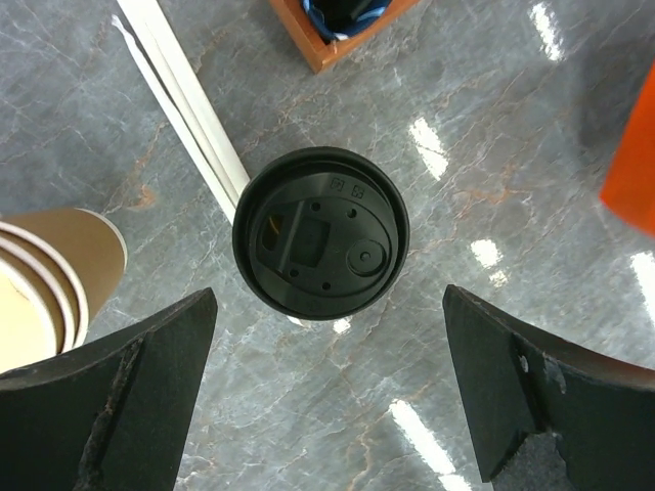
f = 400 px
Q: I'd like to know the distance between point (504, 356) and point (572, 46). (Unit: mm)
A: 273 mm
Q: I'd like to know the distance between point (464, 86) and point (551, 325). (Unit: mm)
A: 213 mm
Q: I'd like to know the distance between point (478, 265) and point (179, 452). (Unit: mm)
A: 261 mm
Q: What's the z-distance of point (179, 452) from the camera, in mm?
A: 114 mm
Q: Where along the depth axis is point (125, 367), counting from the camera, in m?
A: 0.084 m
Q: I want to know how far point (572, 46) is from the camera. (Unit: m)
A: 0.275 m
